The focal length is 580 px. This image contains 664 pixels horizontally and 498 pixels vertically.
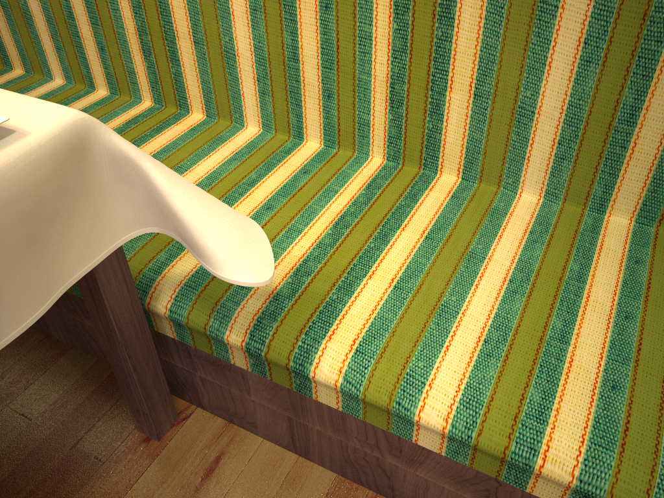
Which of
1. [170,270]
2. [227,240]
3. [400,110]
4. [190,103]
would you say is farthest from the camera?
[190,103]

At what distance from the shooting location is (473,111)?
1.27 m

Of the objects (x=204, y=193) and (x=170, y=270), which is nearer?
(x=204, y=193)

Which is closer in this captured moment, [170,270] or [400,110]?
[170,270]

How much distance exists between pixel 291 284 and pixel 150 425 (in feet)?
1.44

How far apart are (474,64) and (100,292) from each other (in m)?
0.86

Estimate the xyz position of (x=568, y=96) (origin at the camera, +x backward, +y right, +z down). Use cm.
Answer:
(-115, 47, -31)

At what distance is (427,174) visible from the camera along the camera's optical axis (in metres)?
1.41

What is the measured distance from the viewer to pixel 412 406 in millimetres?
931

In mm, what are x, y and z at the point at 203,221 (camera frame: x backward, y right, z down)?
(-895, -200, -43)

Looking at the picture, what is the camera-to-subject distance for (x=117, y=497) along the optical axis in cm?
115

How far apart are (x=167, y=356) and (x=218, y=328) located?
23cm

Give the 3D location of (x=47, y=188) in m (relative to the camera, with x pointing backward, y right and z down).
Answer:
(-0.77, -0.38, -0.08)

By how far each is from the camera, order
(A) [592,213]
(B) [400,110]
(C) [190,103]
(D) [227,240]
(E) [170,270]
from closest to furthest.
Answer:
(D) [227,240]
(E) [170,270]
(A) [592,213]
(B) [400,110]
(C) [190,103]

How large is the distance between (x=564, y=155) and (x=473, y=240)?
27cm

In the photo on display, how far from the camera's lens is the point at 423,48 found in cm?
124

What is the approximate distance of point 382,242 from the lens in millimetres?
1207

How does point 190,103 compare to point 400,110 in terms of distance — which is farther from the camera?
point 190,103

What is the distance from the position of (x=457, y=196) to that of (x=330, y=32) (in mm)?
478

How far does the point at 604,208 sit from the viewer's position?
125cm

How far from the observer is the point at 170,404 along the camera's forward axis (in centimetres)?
125

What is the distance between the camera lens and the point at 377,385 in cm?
96

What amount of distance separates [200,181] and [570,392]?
3.09ft
